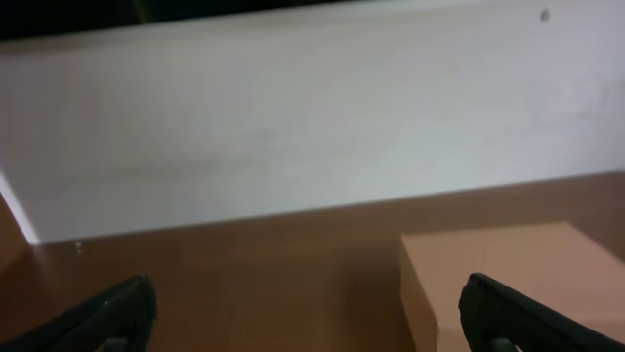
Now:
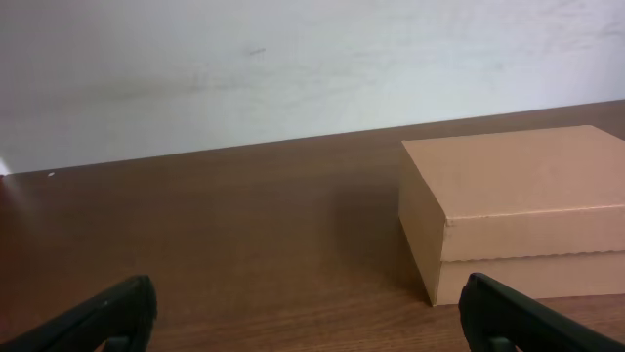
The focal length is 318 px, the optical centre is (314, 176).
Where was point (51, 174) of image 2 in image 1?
[77, 244]
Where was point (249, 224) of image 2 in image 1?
[262, 304]
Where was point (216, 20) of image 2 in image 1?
[234, 109]
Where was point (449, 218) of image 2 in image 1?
[440, 324]
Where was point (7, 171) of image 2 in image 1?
[37, 240]
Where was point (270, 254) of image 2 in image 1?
[281, 338]
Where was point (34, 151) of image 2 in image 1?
[62, 221]
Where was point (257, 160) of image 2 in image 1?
[268, 233]
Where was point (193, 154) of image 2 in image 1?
[208, 224]
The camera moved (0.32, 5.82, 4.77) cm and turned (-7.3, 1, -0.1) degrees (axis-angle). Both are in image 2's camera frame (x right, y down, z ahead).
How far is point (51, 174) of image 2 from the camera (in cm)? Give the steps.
In image 1: (77, 244)
Lens distortion: small
With the camera's turn undone = (77, 244) rotated by (7.3, -1, 0.1) degrees = (73, 203)
Parallax in y = 203 - 174 = 29 px
Pixels from centre = 203 - 176 = 27 px
Depth = (focal length * move down - pixels from centre * move ahead) / parallax = (318 * 5.82 - 27 * 4.77) / 29 = (1850.76 - 128.79) / 29 = 1721.97 / 29 = 59.4 cm
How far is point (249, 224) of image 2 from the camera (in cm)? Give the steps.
In image 1: (262, 304)
Lens distortion: small
With the camera's turn undone = (262, 304) rotated by (7.3, -1, 0.1) degrees = (258, 259)
Parallax in y = 259 - 224 = 35 px
Pixels from centre = 259 - 176 = 83 px
Depth = (focal length * move down - pixels from centre * move ahead) / parallax = (318 * 5.82 - 83 * 4.77) / 35 = (1850.76 - 395.91) / 35 = 1454.85 / 35 = 41.6 cm
